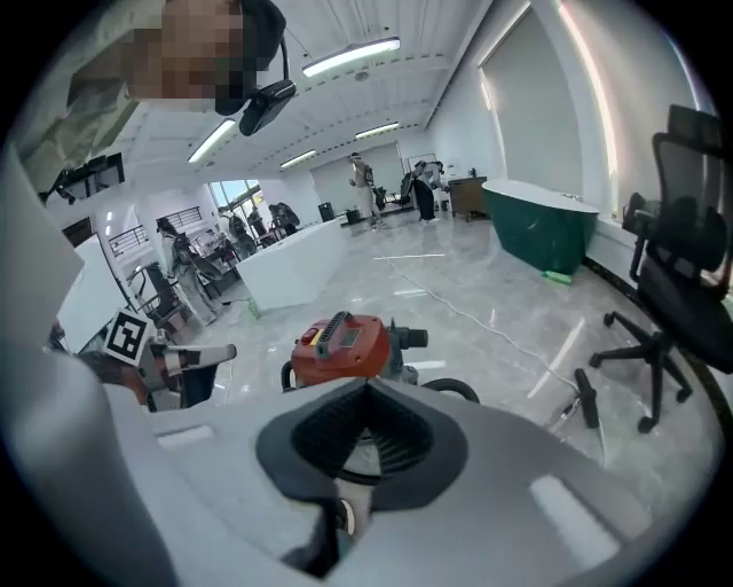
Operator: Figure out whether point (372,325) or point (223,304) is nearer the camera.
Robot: point (372,325)
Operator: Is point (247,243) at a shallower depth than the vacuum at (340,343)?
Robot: no
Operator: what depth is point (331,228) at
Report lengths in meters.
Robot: roughly 2.24 meters
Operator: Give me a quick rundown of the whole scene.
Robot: It's a bright indoor workspace with a shiny grey floor, white walls and strip lights on the ceiling. A red machine sits just beyond the gripper, with a green bathtub and a black office chair to the right. Several people are standing around desks and equipment further back, and a white cable runs across the floor.
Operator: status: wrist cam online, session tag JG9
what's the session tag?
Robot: JG9
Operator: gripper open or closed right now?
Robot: Looks partly open
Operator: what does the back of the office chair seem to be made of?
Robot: Black mesh
